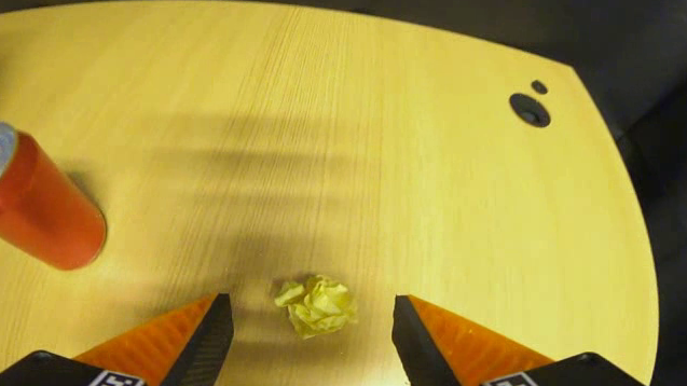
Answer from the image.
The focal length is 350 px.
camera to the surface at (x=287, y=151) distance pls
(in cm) Depth: 27.0 cm.
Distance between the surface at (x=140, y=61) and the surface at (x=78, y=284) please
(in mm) Straight line: 271 mm.
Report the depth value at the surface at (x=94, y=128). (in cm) The depth is 25.1 cm.
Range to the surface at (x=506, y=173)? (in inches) That's 11.7 in.
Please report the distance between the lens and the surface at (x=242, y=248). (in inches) About 8.9 in.
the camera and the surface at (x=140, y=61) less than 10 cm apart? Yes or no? No.
